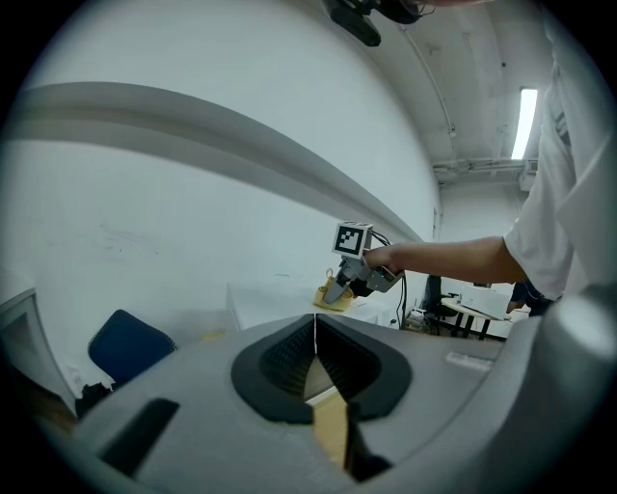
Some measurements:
The depth of the surface at (281, 185) is 61 cm.
The additional distance from the camera to the surface at (434, 153), beyond the surface at (401, 154), is 81 cm.
Along the camera's viewing axis, the surface at (186, 335) is 41 cm out.
The depth of the surface at (298, 185) is 66 cm.
The depth of the surface at (359, 151) is 69 cm.
Straight-line distance, the surface at (434, 153) to the surface at (401, 154): 181 cm.
